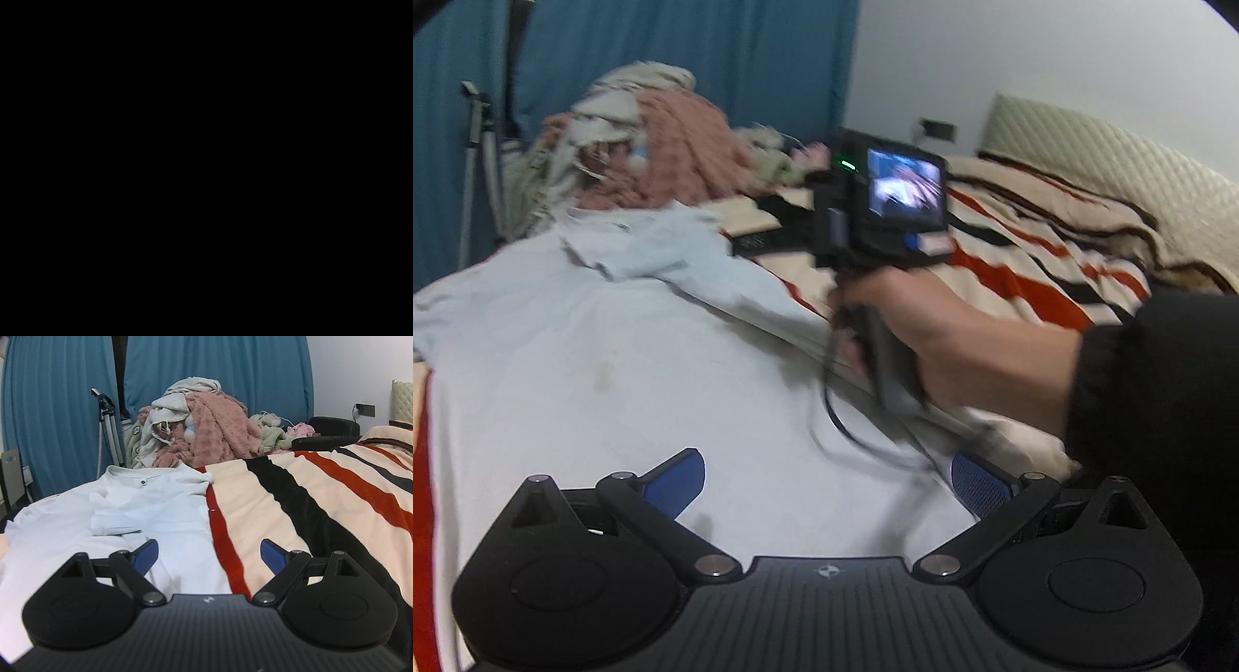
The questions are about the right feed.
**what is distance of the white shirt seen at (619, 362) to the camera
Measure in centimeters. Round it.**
32

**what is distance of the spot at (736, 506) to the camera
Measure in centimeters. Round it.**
23

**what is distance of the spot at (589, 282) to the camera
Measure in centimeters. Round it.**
41

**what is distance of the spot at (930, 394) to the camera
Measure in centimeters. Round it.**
27

